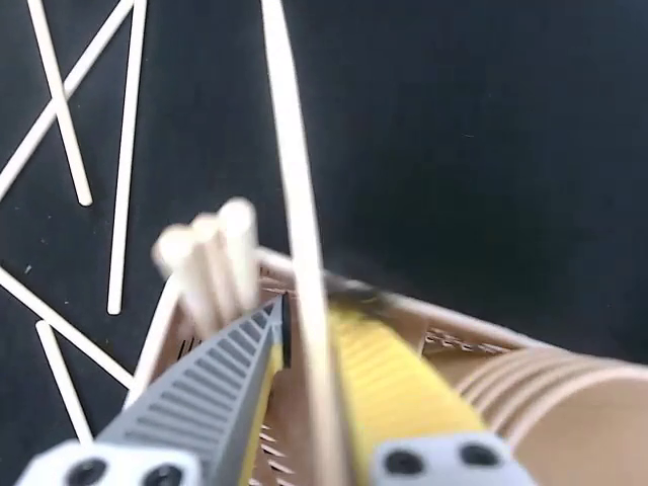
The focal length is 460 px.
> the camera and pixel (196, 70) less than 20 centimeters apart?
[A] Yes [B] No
B
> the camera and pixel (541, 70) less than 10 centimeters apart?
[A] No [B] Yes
A
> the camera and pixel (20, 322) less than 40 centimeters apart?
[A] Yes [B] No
A
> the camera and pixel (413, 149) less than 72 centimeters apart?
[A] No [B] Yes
B
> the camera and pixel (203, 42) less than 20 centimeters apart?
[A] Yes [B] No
B
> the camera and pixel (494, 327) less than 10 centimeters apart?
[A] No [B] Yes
A
